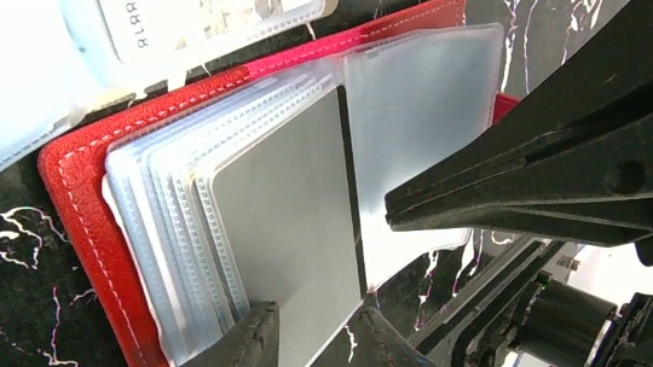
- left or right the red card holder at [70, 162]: Left
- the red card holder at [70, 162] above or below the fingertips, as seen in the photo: Above
